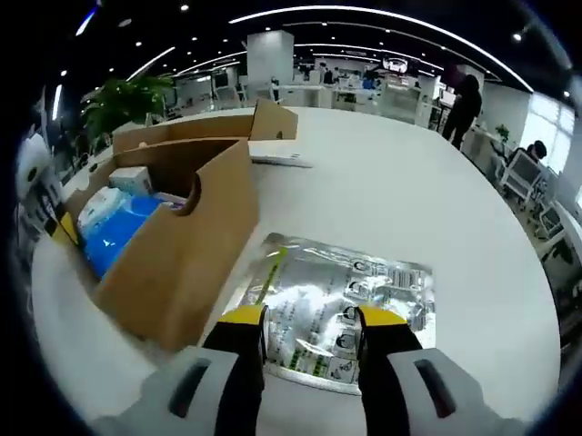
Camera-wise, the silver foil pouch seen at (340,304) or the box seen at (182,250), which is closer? box
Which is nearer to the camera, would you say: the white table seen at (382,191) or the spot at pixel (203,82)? white table seen at (382,191)
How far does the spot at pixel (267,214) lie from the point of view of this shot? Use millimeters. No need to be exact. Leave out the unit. 208
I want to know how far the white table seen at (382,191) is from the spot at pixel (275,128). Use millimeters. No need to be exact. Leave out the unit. 163
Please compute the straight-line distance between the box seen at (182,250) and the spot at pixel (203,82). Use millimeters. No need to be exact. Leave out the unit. 5872
